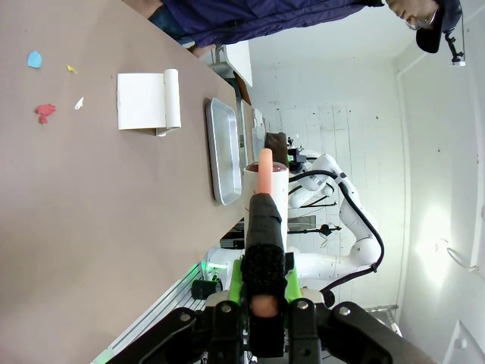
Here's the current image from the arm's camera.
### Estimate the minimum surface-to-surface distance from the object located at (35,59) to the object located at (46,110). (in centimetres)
about 4.9 centimeters

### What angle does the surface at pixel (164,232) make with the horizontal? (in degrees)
about 0°

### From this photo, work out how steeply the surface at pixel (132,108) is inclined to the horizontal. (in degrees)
about 49°

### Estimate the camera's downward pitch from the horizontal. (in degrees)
about 14°

